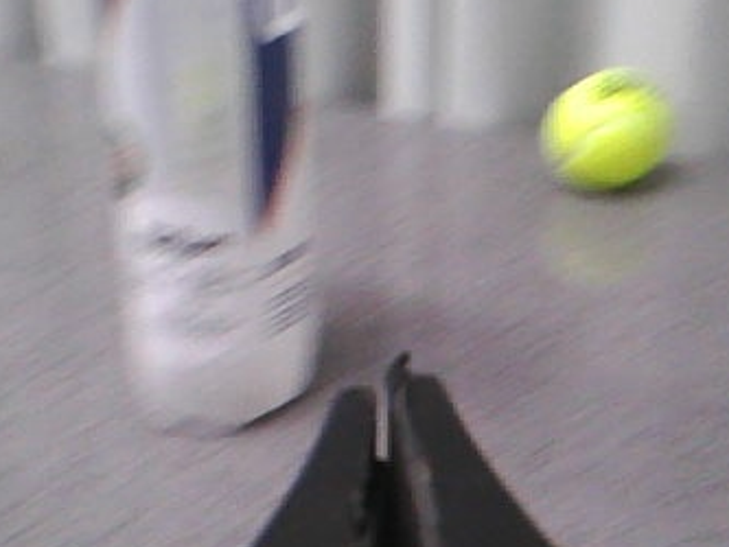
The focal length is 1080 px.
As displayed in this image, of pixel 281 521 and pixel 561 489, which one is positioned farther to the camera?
pixel 561 489

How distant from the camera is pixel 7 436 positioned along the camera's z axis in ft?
1.48

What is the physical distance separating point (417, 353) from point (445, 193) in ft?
0.60

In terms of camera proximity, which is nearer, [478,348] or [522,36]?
[478,348]

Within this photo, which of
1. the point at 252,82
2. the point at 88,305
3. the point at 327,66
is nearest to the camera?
the point at 252,82

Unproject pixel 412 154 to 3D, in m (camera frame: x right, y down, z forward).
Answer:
(0.032, -0.079, 0.714)

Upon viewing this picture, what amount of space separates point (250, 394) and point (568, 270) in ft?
0.65

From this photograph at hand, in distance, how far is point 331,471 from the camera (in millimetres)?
94

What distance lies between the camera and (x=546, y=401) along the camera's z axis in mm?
457

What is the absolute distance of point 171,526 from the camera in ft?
1.31

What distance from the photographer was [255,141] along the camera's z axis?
1.285 ft

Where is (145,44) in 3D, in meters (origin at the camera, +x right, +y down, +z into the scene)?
(-0.076, -0.079, 0.369)

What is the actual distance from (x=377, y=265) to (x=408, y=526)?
0.48 metres

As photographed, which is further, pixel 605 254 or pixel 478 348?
pixel 605 254

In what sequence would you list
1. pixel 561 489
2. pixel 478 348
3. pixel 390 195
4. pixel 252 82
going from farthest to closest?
pixel 390 195 → pixel 478 348 → pixel 561 489 → pixel 252 82

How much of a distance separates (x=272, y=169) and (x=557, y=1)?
1.249ft

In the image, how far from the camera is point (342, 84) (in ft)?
2.67

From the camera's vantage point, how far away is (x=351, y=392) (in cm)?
11.2

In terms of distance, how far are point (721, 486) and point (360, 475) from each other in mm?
344

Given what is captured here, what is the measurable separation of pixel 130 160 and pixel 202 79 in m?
0.04

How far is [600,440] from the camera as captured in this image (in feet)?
1.41

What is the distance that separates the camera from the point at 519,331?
507 millimetres

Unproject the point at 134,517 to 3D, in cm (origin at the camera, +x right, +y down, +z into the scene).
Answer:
(-8.3, 8.8, 40.4)
